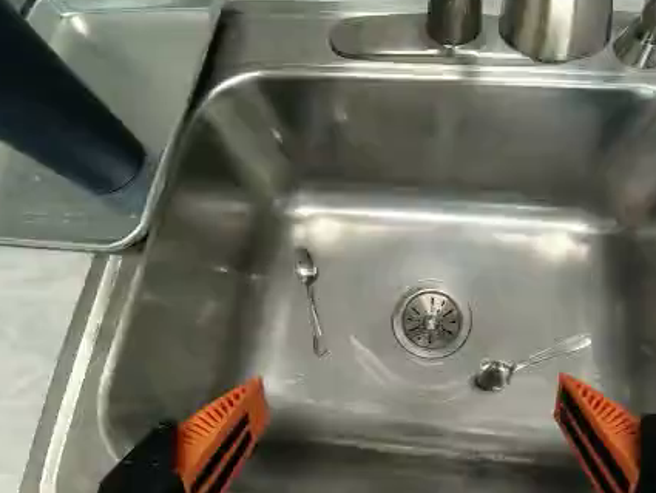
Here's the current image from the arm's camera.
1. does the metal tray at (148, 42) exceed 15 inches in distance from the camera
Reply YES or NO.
YES
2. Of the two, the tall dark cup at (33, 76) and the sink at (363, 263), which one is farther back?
sink
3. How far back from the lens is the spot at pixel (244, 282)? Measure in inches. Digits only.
20.4
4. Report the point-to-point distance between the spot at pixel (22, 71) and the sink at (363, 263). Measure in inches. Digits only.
14.8
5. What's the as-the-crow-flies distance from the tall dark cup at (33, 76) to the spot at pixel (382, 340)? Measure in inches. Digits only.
16.1
